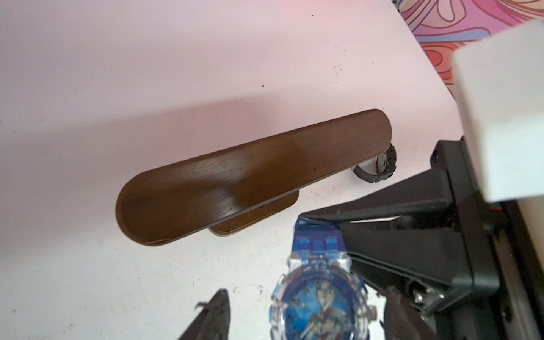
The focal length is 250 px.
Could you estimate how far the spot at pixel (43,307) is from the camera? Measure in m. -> 0.263 m.
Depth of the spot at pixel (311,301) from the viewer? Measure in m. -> About 0.095 m from the camera.
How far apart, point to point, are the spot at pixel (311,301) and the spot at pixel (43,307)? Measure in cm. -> Around 28.4 cm, point to point.
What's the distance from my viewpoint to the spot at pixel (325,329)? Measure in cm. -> 9.3 cm from the camera.
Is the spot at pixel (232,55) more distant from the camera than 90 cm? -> no
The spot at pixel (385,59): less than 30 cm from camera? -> no
